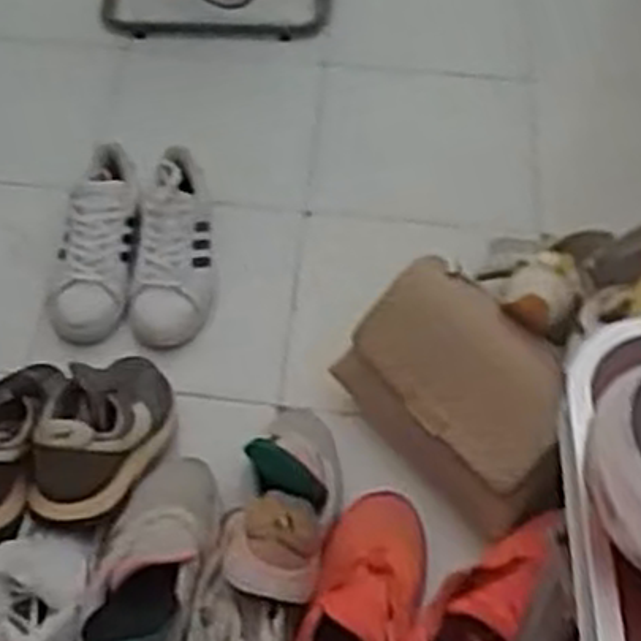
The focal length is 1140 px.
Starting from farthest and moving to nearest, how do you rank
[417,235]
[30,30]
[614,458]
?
1. [30,30]
2. [417,235]
3. [614,458]

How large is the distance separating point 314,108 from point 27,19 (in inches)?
17.83

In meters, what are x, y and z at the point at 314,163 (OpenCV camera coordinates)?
(-0.010, -0.248, 1.804)

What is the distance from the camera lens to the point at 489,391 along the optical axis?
115.6 cm

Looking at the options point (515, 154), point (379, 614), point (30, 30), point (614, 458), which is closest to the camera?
point (614, 458)

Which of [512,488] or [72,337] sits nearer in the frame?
[512,488]

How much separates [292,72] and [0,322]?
626mm

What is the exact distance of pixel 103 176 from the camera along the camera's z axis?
1340mm

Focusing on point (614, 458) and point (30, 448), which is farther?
point (30, 448)

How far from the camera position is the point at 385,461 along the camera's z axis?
1225 mm

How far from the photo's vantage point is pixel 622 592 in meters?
0.52

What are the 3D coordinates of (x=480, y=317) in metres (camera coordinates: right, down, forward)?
(0.158, -0.005, 1.169)

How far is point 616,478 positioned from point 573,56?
51.93 inches

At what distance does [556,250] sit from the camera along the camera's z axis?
113.6cm

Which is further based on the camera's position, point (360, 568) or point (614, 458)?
point (360, 568)

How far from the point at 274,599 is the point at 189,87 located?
0.87m

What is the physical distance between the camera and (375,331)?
3.948 feet

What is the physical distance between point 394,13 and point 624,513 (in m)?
1.32

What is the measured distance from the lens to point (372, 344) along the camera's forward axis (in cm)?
120.5

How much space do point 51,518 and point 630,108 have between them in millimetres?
1090

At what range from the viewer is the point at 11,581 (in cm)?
102.6

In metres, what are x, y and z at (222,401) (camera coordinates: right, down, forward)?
(-0.109, 0.088, 1.274)

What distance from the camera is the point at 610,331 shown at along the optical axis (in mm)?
608
